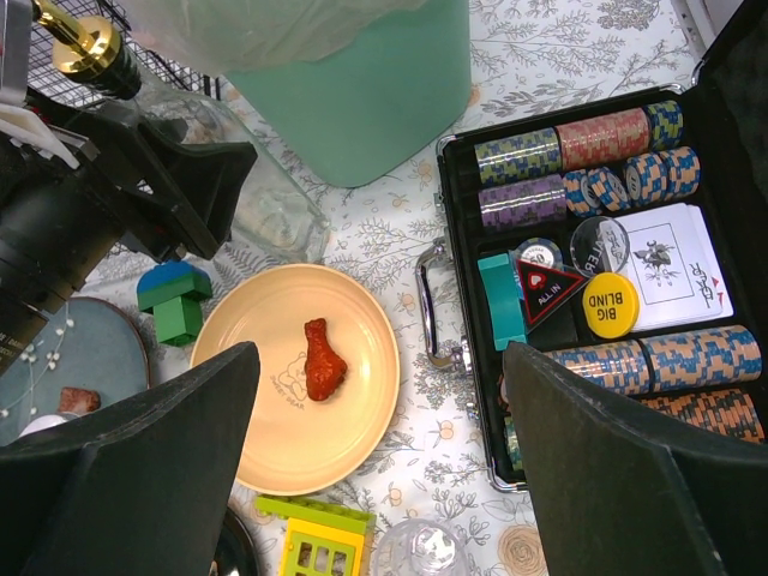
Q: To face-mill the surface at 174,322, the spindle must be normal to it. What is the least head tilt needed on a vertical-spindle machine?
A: 2 degrees
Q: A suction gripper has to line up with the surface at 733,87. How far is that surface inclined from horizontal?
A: 80 degrees
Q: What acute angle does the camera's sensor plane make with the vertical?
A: 69 degrees
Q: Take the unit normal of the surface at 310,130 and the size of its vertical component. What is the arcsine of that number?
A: 1 degree
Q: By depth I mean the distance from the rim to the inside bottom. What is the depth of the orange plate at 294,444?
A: 2.2 cm
